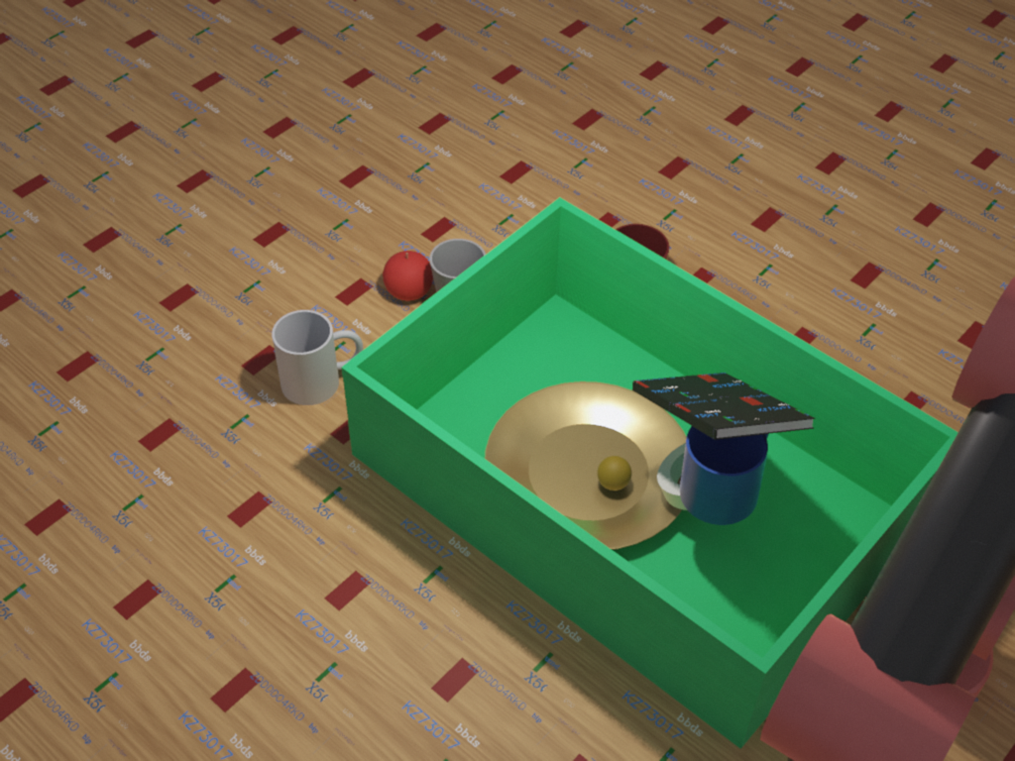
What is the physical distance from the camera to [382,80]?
221.8cm

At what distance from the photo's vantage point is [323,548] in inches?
64.09

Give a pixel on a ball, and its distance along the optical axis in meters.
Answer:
(614, 473), 1.650 meters

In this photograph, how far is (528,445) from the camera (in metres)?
1.72

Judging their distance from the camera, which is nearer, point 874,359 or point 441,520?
point 441,520

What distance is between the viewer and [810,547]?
1634 millimetres

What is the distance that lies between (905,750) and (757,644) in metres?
0.61

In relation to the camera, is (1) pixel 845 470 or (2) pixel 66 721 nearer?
(2) pixel 66 721

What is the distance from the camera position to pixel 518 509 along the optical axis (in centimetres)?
149.4

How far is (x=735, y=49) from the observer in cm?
228.6

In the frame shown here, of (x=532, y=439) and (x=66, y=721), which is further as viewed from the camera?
(x=532, y=439)

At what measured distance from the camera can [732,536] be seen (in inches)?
64.68

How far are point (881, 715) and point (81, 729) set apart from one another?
35.71 inches

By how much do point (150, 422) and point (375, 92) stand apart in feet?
2.40

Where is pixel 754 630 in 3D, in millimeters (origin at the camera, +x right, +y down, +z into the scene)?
(285, 288, 1559)

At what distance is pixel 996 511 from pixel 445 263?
3.348 ft

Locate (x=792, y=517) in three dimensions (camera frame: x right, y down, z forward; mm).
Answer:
(350, 169, 1662)

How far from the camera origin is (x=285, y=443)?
173.0cm
